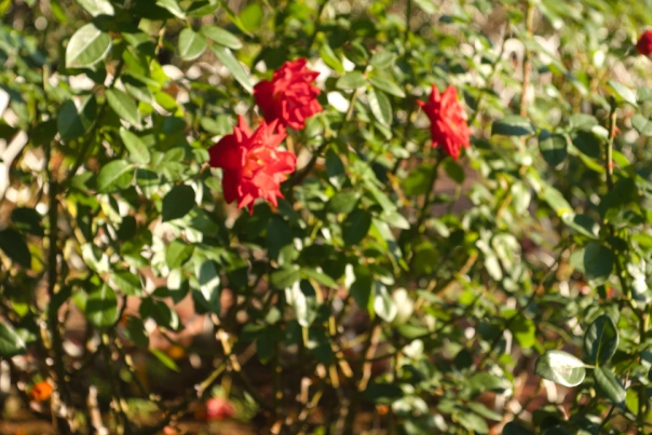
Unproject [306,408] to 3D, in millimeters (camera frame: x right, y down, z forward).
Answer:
(-40, 385, 2433)

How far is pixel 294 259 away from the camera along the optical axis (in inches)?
71.4

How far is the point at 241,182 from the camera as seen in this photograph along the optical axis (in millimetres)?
1592

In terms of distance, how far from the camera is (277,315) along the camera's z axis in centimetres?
215

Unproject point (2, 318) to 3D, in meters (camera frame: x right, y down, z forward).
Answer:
(-0.68, 0.21, 2.54)

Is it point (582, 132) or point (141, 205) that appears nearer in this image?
point (582, 132)

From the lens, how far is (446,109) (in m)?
1.75

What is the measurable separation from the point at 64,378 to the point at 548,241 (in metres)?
1.18

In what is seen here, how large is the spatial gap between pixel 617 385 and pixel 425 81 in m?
0.77

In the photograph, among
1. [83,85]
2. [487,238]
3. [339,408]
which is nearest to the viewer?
[487,238]

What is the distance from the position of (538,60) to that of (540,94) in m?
0.34

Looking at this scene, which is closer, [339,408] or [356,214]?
[356,214]

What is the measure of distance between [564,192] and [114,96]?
126 cm

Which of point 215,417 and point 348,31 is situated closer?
point 348,31

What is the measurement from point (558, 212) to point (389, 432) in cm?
70

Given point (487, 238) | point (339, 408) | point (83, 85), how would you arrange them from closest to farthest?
1. point (487, 238)
2. point (339, 408)
3. point (83, 85)

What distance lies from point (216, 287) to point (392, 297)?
1.45 feet

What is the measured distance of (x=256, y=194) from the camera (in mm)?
1600

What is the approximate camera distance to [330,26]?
1996 mm

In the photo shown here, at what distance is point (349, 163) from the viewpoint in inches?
73.9

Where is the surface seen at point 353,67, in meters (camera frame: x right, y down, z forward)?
(0.04, -0.24, 1.90)

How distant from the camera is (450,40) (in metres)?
2.17

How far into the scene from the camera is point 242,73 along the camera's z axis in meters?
1.63
